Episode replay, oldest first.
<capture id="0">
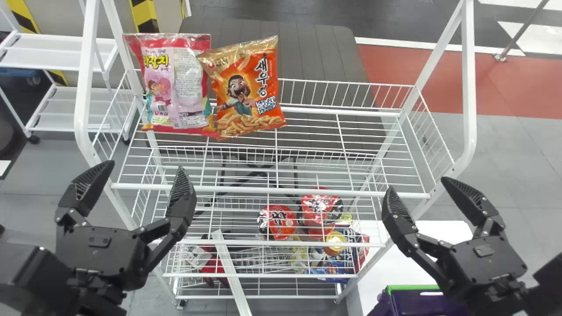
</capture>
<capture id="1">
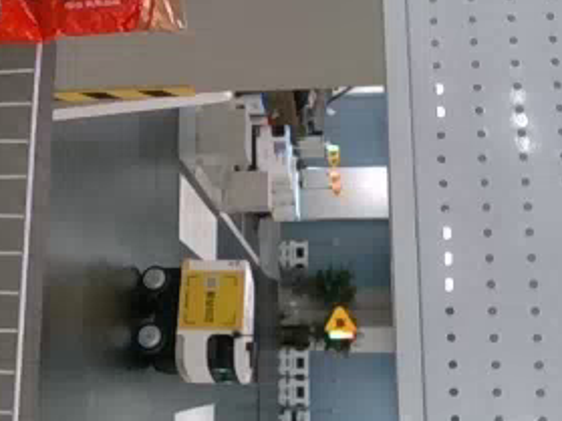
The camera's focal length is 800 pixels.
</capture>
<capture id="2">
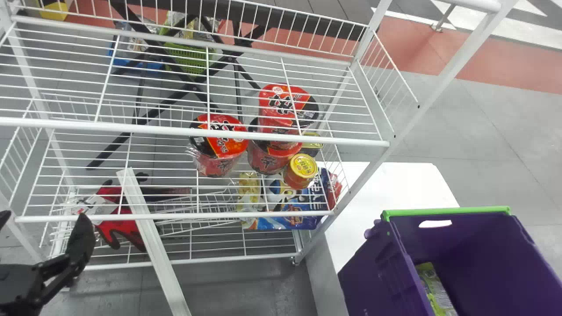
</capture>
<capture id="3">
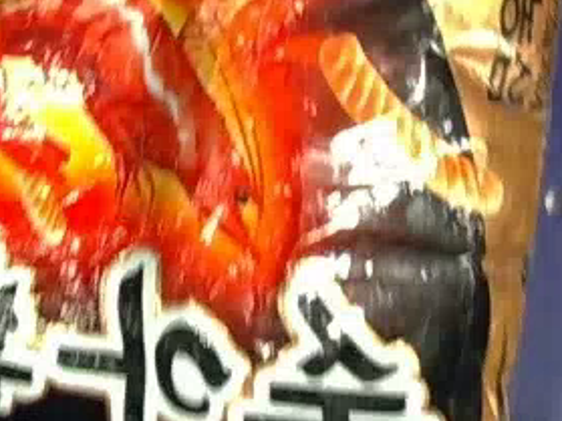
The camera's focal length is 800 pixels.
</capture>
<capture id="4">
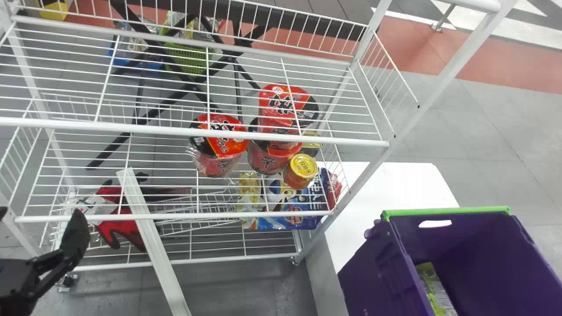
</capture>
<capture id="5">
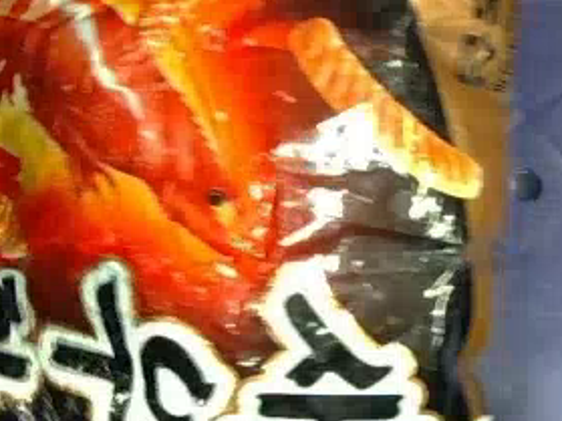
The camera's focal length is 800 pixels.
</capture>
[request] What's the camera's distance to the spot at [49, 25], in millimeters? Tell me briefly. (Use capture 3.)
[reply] The spot at [49, 25] sits about 192 mm away.
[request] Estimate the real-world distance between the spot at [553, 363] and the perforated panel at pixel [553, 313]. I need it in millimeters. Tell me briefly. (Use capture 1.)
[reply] Looks like 30 mm.
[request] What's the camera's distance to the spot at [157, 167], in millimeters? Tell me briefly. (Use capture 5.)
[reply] About 170 mm.
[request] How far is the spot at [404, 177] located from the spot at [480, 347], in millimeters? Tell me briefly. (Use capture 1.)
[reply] Somewhere around 113 mm.
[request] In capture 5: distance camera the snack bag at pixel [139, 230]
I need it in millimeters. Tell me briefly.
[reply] The snack bag at pixel [139, 230] sits about 172 mm away.
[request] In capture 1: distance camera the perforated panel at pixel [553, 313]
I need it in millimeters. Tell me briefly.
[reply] 500 mm or so.
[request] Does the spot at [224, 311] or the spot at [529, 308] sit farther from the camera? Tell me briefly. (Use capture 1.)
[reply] Looks like the spot at [224, 311].
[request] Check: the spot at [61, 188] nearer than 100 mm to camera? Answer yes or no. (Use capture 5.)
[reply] no
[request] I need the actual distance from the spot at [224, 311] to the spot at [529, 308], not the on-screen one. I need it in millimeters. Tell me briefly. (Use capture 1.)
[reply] I get 4316 mm.
